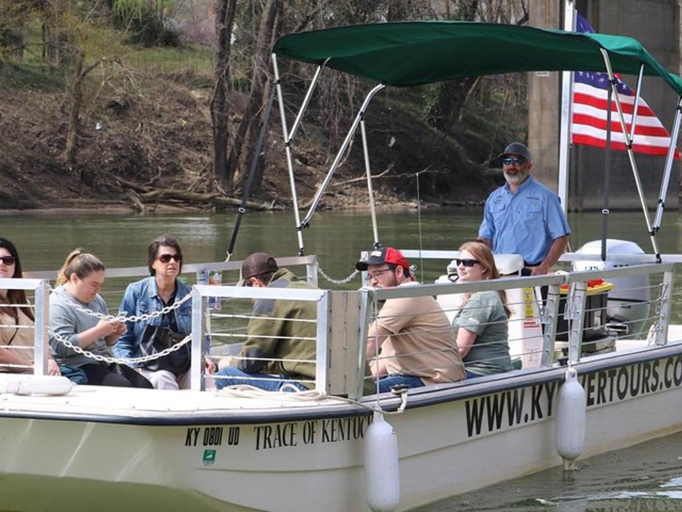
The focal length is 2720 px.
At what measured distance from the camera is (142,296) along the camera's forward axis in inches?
595

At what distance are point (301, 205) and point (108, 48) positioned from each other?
7.00 metres

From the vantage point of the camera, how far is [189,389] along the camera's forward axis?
1457cm

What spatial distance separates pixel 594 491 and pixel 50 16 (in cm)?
6345

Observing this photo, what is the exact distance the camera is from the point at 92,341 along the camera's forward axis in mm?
13703

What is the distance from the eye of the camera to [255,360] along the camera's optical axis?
13453 mm

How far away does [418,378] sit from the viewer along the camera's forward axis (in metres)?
14.2

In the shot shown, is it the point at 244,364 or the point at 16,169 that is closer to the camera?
the point at 244,364

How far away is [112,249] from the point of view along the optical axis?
46.7 metres

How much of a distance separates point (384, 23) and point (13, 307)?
4625mm

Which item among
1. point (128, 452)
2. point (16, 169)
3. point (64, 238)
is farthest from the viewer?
point (16, 169)

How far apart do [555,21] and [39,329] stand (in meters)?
59.7

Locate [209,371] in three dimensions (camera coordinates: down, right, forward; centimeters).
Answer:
(62, -70, 1453)

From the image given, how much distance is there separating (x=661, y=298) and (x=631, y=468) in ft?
4.75

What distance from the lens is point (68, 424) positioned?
1177 centimetres

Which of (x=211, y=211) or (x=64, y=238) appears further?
(x=211, y=211)

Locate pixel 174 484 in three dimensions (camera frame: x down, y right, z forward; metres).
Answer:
(1.00, -0.73, 11.87)

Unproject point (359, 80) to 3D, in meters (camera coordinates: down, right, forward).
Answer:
(-5.12, 0.53, 79.25)

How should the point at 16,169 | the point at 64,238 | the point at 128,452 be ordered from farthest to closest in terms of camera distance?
the point at 16,169
the point at 64,238
the point at 128,452

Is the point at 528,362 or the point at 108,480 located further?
the point at 528,362

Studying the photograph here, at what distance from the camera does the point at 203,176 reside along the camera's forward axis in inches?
3054

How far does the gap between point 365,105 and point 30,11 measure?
56098 millimetres

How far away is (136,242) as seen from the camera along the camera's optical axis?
50.2 m
